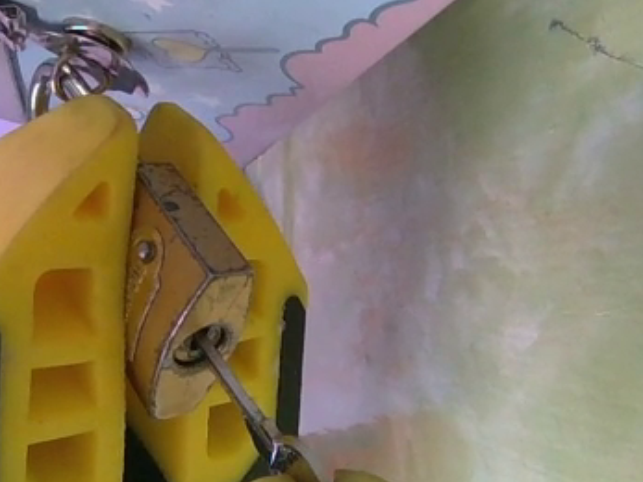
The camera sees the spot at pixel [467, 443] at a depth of 17.9cm.
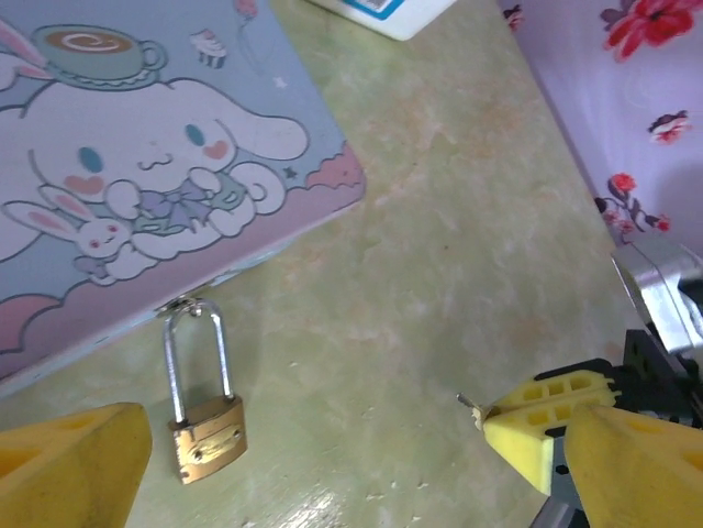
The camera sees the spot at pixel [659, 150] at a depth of 56.4cm.
